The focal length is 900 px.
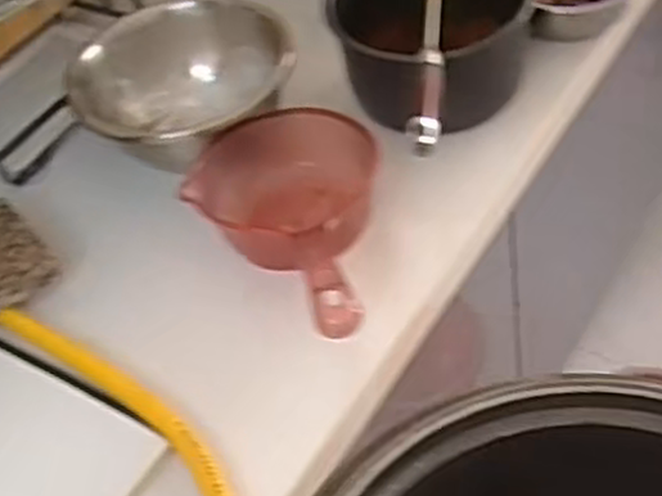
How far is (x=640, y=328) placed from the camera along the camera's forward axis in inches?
64.85

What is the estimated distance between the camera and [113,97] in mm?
954

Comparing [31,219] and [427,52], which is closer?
[427,52]

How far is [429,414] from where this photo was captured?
0.448m

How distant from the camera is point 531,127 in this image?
903mm

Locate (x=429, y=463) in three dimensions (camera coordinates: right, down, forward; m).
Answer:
(0.049, 0.105, 0.437)

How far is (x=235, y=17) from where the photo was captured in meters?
0.915

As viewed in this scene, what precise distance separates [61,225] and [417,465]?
60.7cm

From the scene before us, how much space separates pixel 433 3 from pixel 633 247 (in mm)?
989

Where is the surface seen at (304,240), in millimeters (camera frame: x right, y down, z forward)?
(-20, -6, 744)

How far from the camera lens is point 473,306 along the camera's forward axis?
1.446 m

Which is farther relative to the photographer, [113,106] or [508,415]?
[113,106]

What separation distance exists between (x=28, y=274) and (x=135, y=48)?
0.855ft

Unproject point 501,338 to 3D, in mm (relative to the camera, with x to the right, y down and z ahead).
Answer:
(279, 148, 1443)

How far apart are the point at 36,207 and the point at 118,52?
17.6 cm

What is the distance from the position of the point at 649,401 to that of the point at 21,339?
558 mm

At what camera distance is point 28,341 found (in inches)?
31.89

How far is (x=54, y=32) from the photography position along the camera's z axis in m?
1.100

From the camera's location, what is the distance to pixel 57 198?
949mm

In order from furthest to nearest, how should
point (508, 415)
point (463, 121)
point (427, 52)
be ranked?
1. point (463, 121)
2. point (427, 52)
3. point (508, 415)

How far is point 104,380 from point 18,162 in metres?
0.291

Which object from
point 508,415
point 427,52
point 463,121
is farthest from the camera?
point 463,121
